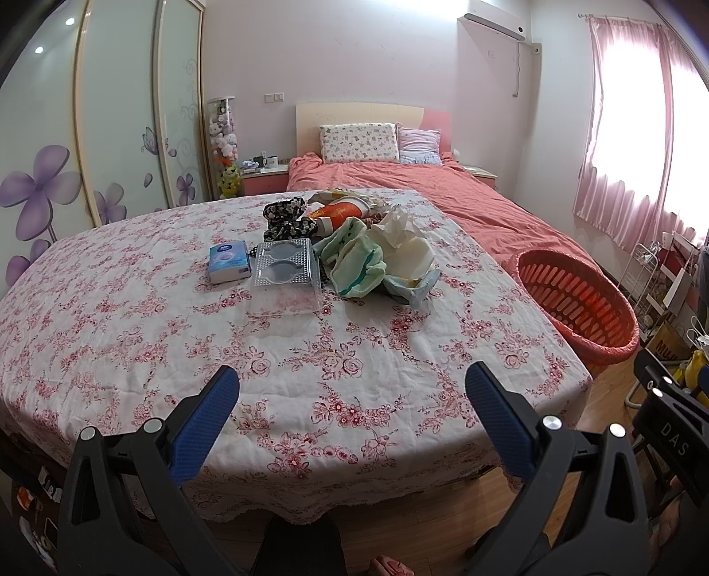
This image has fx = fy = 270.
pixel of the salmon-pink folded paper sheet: Not in frame.
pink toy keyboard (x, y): Not visible.
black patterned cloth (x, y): x=286, y=217
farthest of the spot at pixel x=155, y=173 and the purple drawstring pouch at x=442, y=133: Not found.
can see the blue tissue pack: YES.
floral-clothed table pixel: x=133, y=319
